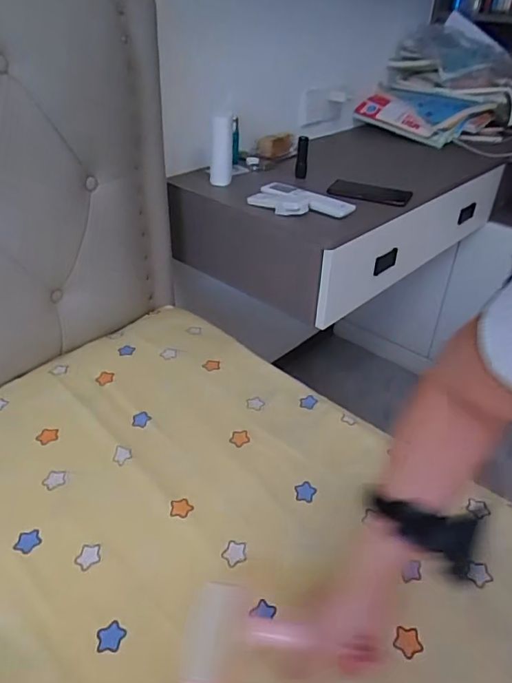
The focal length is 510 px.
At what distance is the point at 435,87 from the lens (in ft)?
5.33

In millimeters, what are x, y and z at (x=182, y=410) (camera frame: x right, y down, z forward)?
(-119, 112, 829)

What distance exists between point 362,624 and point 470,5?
1.91 metres

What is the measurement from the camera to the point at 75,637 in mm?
546

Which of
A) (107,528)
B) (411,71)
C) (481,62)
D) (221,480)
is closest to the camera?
(107,528)

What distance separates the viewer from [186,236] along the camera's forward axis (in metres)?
1.11

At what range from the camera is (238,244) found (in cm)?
103.0

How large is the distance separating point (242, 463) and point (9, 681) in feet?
1.20

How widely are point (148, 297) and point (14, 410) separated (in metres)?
0.39

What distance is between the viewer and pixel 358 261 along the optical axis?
3.239 feet

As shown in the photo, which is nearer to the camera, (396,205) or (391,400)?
(396,205)

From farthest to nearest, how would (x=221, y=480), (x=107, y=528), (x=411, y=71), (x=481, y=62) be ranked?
(x=411, y=71)
(x=481, y=62)
(x=221, y=480)
(x=107, y=528)

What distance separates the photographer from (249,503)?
2.253 ft

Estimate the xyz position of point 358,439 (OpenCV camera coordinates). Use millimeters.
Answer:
(157, 151, 788)

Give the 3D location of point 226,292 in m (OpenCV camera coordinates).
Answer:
(-0.065, -0.109, 1.136)

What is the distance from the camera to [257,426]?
2.645 feet

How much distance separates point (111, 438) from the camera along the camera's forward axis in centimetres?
76.5

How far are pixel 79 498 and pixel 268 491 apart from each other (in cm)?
25.2

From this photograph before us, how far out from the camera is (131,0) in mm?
807

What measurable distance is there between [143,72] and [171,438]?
0.65m

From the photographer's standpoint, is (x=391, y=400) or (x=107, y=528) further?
(x=391, y=400)

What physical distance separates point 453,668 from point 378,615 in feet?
0.28

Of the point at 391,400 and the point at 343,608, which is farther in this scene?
the point at 391,400
